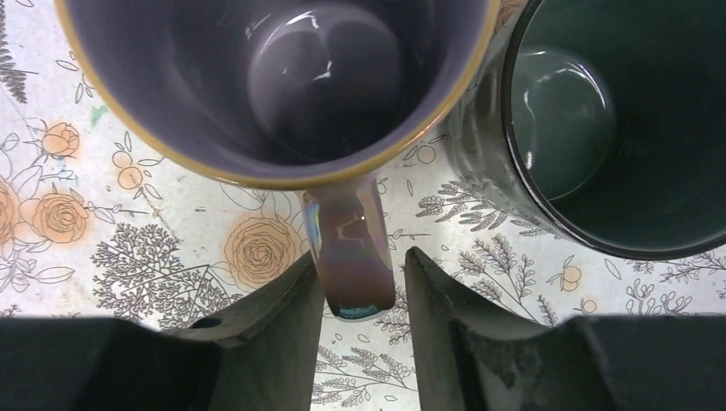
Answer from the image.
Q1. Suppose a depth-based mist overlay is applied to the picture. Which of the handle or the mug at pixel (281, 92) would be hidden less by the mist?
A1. the handle

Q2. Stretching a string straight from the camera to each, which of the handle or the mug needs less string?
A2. the handle

